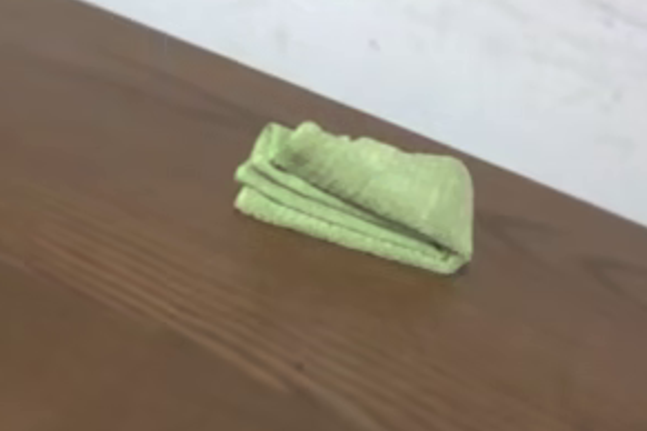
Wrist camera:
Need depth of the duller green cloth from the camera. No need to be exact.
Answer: The duller green cloth appears at a camera distance of 49 centimetres.
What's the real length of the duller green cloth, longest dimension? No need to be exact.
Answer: The estimate for the length of the duller green cloth is 16 centimetres.
